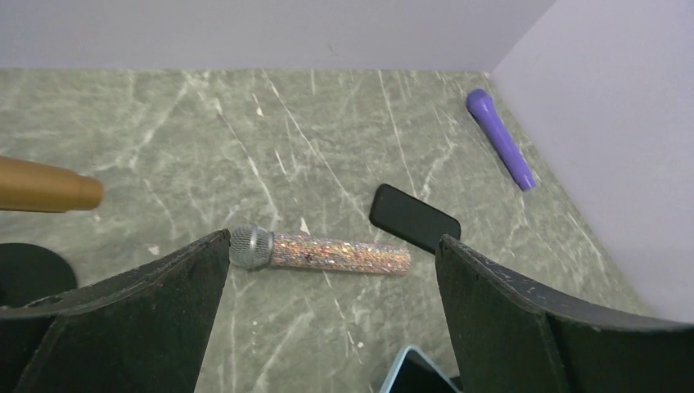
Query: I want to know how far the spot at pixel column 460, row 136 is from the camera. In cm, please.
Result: 70.2 cm
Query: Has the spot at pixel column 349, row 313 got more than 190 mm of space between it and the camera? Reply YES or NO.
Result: YES
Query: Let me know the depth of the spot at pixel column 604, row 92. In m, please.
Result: 0.696 m
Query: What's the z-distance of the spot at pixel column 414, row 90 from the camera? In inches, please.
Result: 28.2 in
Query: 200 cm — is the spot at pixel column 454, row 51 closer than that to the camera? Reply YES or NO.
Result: YES
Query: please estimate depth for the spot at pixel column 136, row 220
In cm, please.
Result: 39.1 cm
